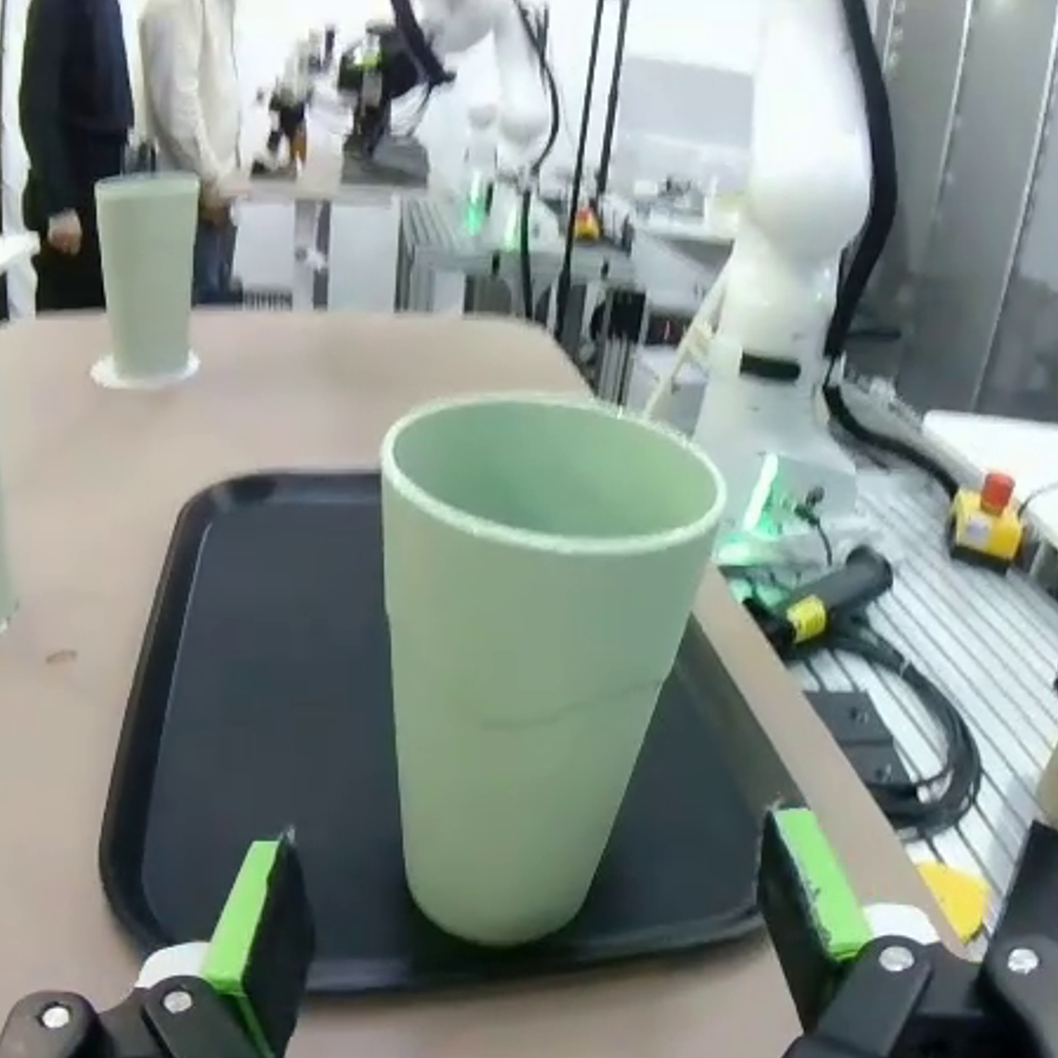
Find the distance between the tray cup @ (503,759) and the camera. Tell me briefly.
Depth: 0.208 m.

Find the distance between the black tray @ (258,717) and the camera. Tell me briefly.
Depth: 0.349 m.

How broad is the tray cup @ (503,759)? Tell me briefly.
Somewhere near 0.073 m.

